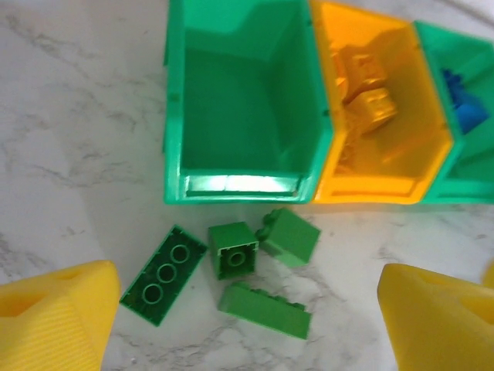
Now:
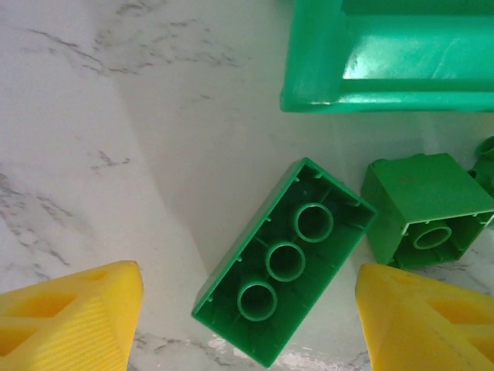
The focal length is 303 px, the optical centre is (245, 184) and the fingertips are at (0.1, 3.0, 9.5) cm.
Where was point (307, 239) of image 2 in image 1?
[176, 261]
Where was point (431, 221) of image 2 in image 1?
[230, 248]
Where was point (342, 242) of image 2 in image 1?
[193, 262]
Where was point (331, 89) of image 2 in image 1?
[182, 195]
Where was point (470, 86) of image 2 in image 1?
[241, 193]
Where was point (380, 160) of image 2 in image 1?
[214, 226]
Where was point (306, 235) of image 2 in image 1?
[176, 259]
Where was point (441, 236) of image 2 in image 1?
[240, 258]
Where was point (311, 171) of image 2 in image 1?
[178, 230]
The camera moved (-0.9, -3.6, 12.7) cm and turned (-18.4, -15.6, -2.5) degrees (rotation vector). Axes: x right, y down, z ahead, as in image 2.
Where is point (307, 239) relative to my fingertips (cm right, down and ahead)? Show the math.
Same point in image 1: (176, 261)
Lens distortion: small
Corrected for the turn = (176, 261) rotated by (18.4, 15.6, 2.5) degrees = (260, 160)
Shift in y = 160 − 239 = -79 px
Pixels from centre = 160 − 184 = -24 px
Depth = (focal length × move down − pixels from centre × move ahead) ÷ shift = (303 × (-3.6) − (-24) × 12.7) ÷ (-79) = (-1090.8 − (-304.8)) ÷ (-79) = -786 ÷ (-79) = 9.9 cm
Right of the camera = (x − centre x) × depth ÷ focal length = (307 − 245) × 9.9 ÷ 303 = 2.0 cm
Down from the camera = (y − centre y) × depth ÷ focal length = (239 − 184) × 9.9 ÷ 303 = 1.8 cm
From the fingertips = (right, down, depth) − fingertips = (2.0, 1.8, 9.9) − (0.1, 3.0, 9.5) = (1.9, -1.2, 0.4) cm
Between the fingers? maybe
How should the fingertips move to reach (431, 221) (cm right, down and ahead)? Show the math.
Same point in image 1: (230, 248)
Lens distortion: small
Corrected for the turn = (230, 248) rotated by (18.4, 15.6, 2.5) degrees = (313, 151)
Shift in x = 313 − 431 = -118 px
Pixels from centre = 313 − 245 = 68 px
Depth = (focal length × move right − pixels from centre × move ahead) ÷ shift = (303 × (-0.9) − 68 × 12.7) ÷ (-118) = (-272.7 − 863.6) ÷ (-118) = -1136.3 ÷ (-118) = 9.6 cm
Right of the camera = (x − centre x) × depth ÷ focal length = (431 − 245) × 9.6 ÷ 303 = 5.9 cm
Down from the camera = (y − centre y) × depth ÷ focal length = (221 − 184) × 9.6 ÷ 303 = 1.2 cm
From the fingertips = (right, down, depth) − fingertips = (5.9, 1.2, 9.6) − (0.1, 3.0, 9.5) = (5.8, -1.8, 0.1) cm
Between the fingers? no
